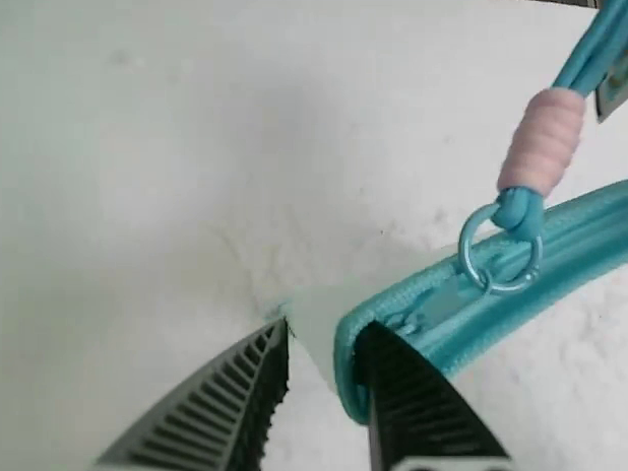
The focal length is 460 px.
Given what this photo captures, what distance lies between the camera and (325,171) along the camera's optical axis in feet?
1.125

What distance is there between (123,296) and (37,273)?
0.208ft

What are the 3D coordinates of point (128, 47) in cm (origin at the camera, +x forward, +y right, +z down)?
(38.7, -15.5, -15.8)

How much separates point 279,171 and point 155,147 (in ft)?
0.319

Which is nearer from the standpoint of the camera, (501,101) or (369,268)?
(369,268)

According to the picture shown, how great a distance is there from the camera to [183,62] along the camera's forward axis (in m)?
0.381

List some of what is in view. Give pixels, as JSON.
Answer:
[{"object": "metal ring", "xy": [499, 252]}, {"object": "pink bead", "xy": [540, 140]}, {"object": "pouch", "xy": [514, 298]}]

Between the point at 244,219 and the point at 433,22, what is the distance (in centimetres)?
23.9

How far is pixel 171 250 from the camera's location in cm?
31.9

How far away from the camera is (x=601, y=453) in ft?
0.885

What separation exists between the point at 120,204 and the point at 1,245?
84 mm

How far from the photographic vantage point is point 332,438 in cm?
27.3

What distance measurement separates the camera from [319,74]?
0.377 m

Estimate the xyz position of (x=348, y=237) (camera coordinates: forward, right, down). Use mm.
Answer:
(323, 24, 1)

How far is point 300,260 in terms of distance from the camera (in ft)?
1.036

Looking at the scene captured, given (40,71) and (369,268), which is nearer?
(369,268)

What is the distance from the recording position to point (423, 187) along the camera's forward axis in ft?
1.110
